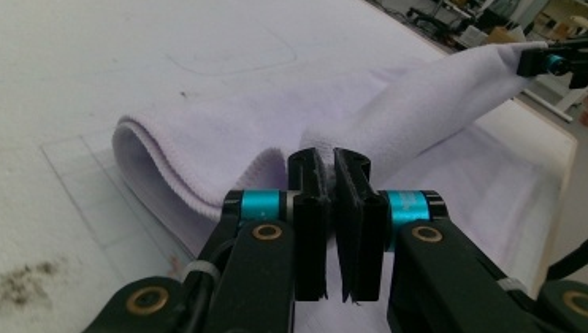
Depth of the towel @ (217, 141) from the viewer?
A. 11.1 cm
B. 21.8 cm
B
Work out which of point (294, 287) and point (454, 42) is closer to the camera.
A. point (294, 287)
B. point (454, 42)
A
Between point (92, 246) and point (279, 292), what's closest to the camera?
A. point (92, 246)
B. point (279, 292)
B
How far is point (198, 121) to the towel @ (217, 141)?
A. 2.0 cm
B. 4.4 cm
A
